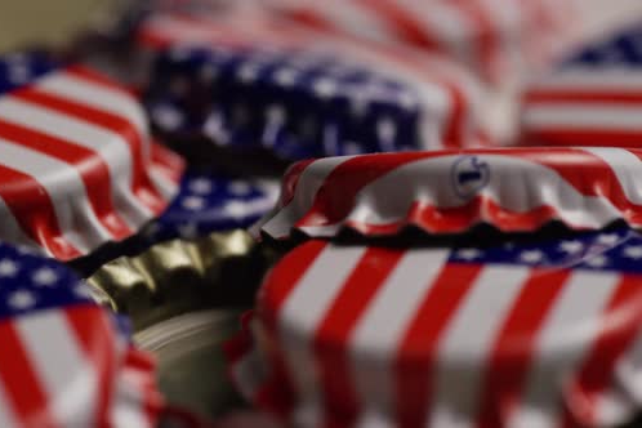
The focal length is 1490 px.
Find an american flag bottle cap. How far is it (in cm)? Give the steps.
Position in the image: (303, 89)
Edge pixels: (138, 45), (484, 115)
Size in pixels = √((484 − 138)² + (115 − 45)²) = 353 px
Physical size ≈ 2.9 cm
Depth = focal length × physical size ÷ size in pixels = 1490 × 2.9 ÷ 353 = 12.2 cm
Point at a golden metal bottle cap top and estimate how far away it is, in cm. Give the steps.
Position in the image: (183, 277)
Edge pixels: (98, 290), (268, 258)
Size in pixels = √((268 − 98)² + (290 − 258)²) = 173 px
Physical size ≈ 1.3 cm
Depth = focal length × physical size ÷ size in pixels = 1490 × 1.3 ÷ 173 = 11.2 cm
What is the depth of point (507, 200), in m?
0.10
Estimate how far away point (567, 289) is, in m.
0.10
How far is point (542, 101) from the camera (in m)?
0.13
